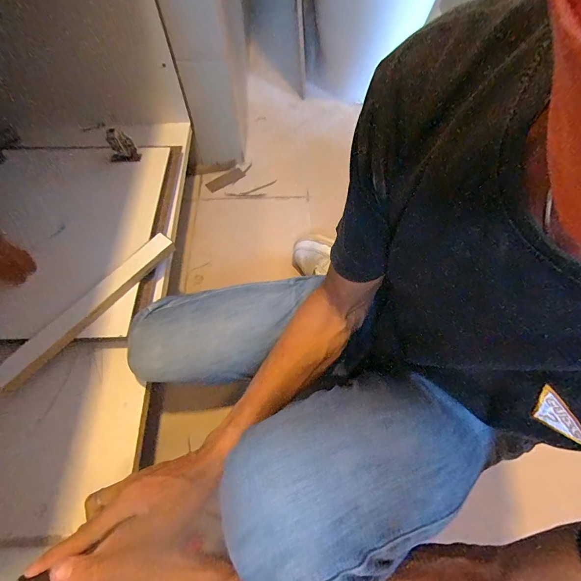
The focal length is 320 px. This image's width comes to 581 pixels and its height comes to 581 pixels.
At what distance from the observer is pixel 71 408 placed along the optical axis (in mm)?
498

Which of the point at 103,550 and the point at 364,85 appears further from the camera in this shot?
the point at 364,85

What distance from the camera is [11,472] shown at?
1.507ft

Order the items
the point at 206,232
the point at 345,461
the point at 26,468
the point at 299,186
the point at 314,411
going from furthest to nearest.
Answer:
1. the point at 299,186
2. the point at 206,232
3. the point at 26,468
4. the point at 314,411
5. the point at 345,461

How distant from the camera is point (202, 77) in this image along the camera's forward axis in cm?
95.3

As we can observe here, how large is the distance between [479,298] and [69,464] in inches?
23.16

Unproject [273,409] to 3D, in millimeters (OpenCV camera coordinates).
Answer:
(-20, 136, 366)

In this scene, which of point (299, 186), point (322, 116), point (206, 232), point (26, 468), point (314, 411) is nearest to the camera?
point (314, 411)

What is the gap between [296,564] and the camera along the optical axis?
185mm

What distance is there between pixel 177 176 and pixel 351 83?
70.8 cm

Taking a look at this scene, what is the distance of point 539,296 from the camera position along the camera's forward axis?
266 mm

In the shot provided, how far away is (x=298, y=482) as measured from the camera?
0.20 metres

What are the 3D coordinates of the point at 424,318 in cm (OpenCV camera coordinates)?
(13.5, 2.8, 32.1)

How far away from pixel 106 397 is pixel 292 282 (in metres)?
0.35

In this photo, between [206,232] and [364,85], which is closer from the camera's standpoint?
[206,232]

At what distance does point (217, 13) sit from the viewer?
2.850 feet

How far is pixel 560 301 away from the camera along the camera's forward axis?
10.15 inches

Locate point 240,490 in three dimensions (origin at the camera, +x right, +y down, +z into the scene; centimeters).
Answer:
(-3.2, 12.8, 20.5)

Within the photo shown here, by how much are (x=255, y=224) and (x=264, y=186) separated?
0.508 ft

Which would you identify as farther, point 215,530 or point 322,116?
point 322,116

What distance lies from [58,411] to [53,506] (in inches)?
4.99

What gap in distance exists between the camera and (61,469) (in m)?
0.47
